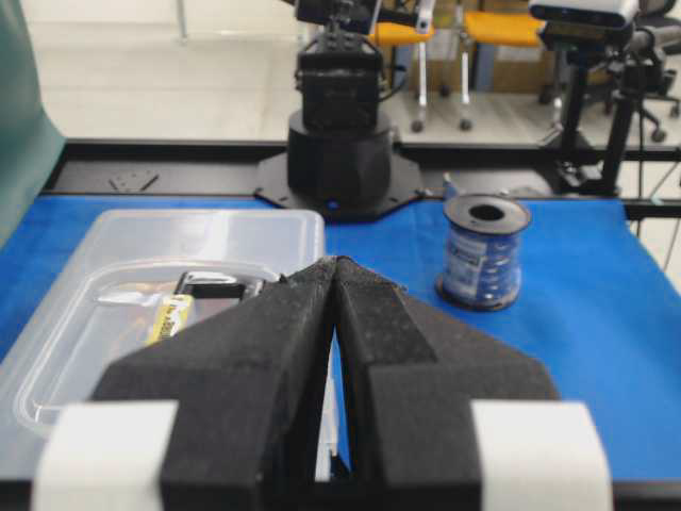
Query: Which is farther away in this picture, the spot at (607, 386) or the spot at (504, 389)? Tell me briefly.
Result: The spot at (607, 386) is farther.
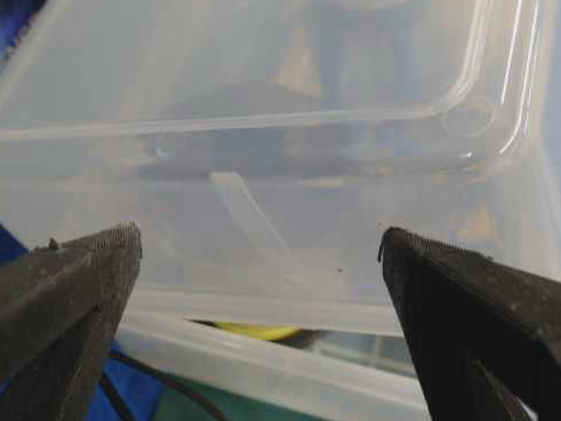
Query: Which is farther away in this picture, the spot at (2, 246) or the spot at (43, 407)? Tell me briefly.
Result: The spot at (2, 246) is farther.
